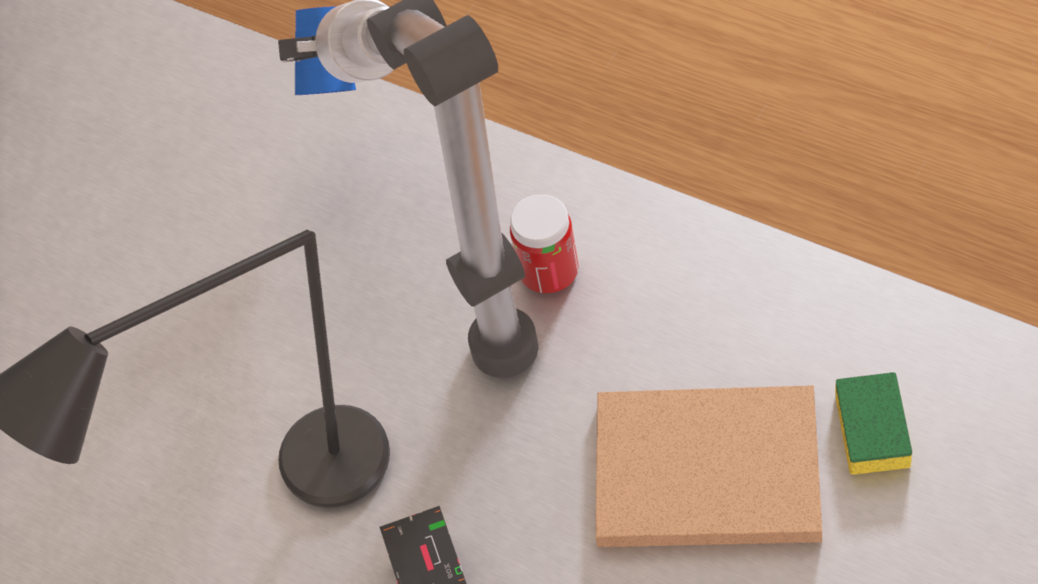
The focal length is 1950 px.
For point (288, 129) versus the sponge at (873, 423), the deeper object is point (288, 129).
The distance between the lens and the box at (707, 467) is 2.0 metres.
Looking through the camera, the jar at (544, 243) is about 2.0 metres away.
The distance from the camera to point (383, 466) is 2.0 metres.
Point (451, 240) has a depth from the camera of 2.2 metres.
A straight line from the box at (707, 467) to point (383, 466) would be 0.3 metres long.
